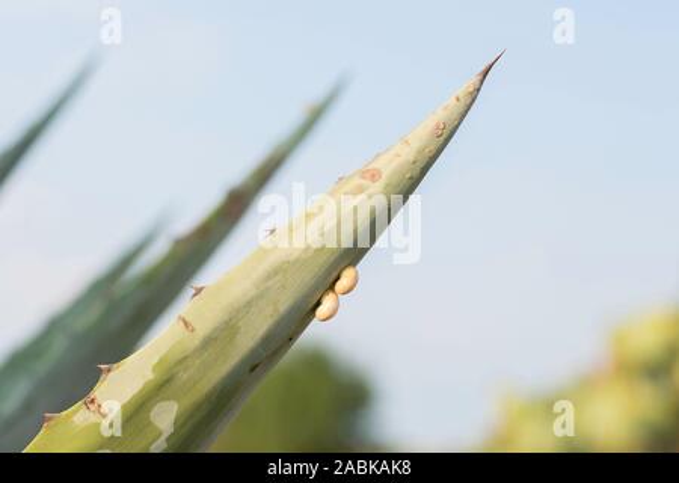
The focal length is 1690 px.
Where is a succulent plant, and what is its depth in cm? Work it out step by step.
Pixel: (243, 317)
Edge pixels: (26, 449), (492, 64)
Apparent size = √((492 − 26)² + (449 − 64)²) = 604 px
Physical size ≈ 29.0 cm
Depth = focal length × physical size / apparent size = 1690 × 29.0 / 604 = 81.1 cm
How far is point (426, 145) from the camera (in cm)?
80.4
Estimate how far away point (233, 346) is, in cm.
81.0
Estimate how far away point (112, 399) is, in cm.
82.0
